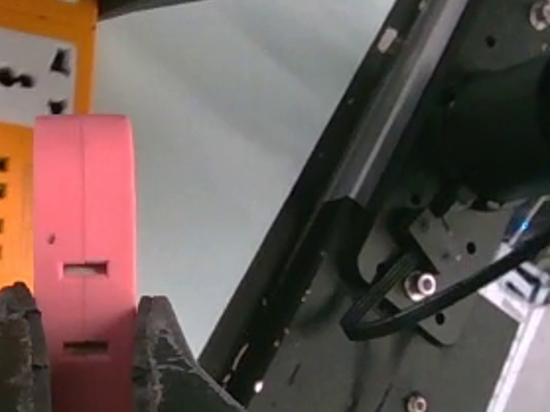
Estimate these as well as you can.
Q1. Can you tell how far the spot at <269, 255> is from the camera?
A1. 384 mm

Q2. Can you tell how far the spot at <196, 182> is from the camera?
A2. 363 mm

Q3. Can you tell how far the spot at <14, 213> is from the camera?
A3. 283 mm

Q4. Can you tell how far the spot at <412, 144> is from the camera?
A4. 422 mm

